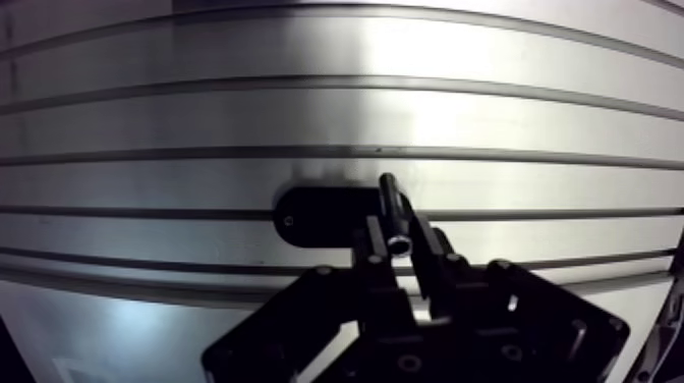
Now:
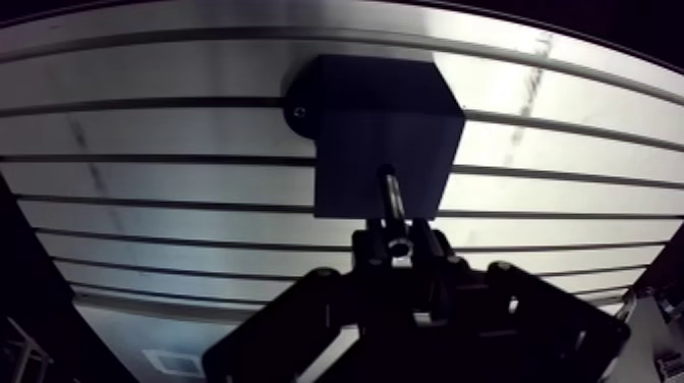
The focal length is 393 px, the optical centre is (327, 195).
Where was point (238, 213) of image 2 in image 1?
[128, 101]
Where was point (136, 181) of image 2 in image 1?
[44, 74]
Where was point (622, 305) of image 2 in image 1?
[671, 283]
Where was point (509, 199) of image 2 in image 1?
[449, 57]
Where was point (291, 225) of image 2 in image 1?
[183, 114]
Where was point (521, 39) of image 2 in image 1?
out of view
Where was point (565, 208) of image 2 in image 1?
[535, 78]
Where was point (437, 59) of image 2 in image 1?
out of view
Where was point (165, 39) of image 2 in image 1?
out of view
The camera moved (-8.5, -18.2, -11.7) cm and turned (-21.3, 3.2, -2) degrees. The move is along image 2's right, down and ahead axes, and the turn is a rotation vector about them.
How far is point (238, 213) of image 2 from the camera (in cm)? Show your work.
Match in image 1: (128, 101)
Lens distortion: too large to triangulate
Depth by eye ≈ 32.7 cm
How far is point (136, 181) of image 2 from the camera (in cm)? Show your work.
Match in image 1: (44, 74)
Lens distortion: too large to triangulate
Depth by eye ≈ 30.2 cm
